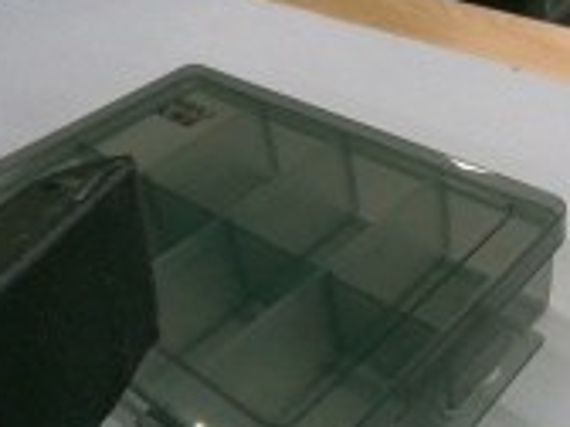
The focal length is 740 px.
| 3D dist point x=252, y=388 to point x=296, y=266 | 5.3 cm. |
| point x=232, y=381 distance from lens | 20.6 cm. |
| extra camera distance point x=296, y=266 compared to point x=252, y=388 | 4.3 cm. |
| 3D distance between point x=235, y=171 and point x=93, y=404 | 20.9 cm. |
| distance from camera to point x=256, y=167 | 29.3 cm. |
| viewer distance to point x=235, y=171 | 29.1 cm. |
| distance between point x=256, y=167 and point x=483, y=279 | 11.0 cm. |
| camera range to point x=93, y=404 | 8.6 cm. |
